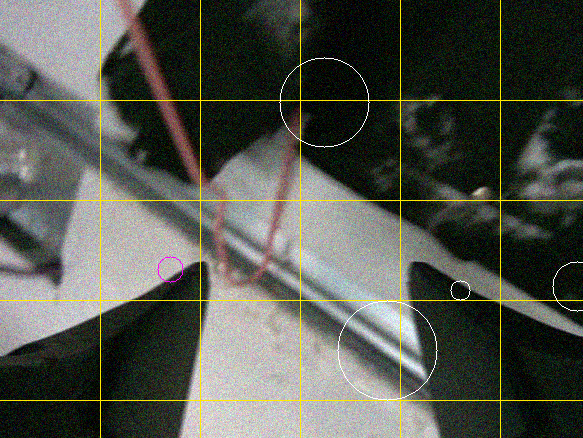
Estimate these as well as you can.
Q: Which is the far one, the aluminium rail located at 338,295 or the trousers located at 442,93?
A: The aluminium rail
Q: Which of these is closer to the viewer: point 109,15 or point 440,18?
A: Point 440,18
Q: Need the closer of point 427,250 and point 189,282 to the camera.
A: Point 189,282
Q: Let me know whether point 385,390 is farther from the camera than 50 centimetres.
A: No
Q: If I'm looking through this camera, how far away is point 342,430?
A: 26.0 centimetres
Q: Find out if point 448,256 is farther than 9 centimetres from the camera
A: Yes
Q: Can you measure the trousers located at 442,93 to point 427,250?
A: 8.4 centimetres
